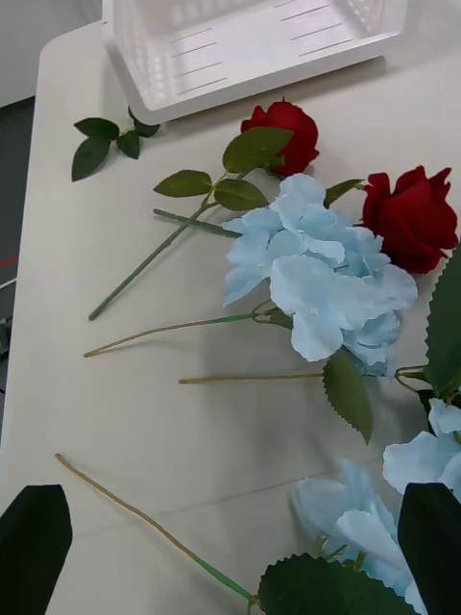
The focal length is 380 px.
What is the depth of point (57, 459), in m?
0.324
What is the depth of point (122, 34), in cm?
47.2
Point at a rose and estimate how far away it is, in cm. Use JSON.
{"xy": [415, 225], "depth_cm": 29.4}
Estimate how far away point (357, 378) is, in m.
0.232
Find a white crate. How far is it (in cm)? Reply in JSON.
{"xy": [162, 61], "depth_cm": 58.9}
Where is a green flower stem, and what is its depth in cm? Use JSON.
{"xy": [163, 532], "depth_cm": 27.8}
